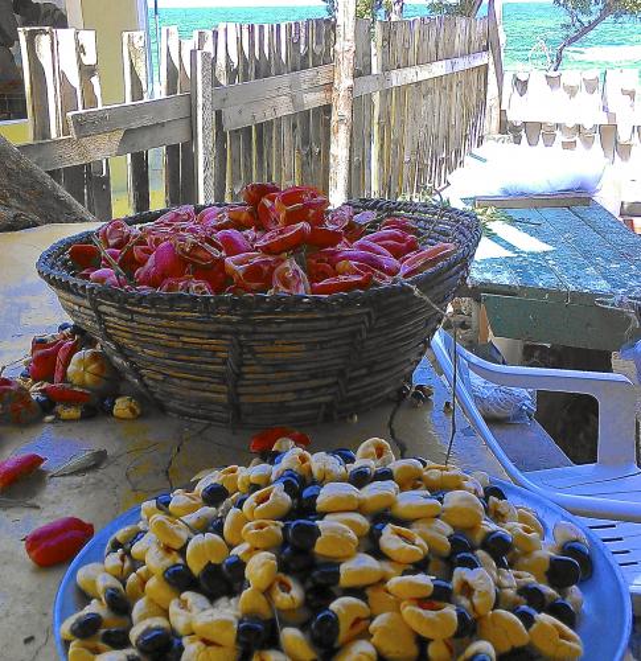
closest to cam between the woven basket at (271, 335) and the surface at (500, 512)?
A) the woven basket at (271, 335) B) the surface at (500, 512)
B
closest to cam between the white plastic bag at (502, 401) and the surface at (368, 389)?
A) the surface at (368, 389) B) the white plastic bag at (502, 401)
A
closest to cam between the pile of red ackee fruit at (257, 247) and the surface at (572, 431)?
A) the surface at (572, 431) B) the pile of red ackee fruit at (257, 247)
B
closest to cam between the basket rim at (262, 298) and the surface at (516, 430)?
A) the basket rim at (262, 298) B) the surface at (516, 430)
A
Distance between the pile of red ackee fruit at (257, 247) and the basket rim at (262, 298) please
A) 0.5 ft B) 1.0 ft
A
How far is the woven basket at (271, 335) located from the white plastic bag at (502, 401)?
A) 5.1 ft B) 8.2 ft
A
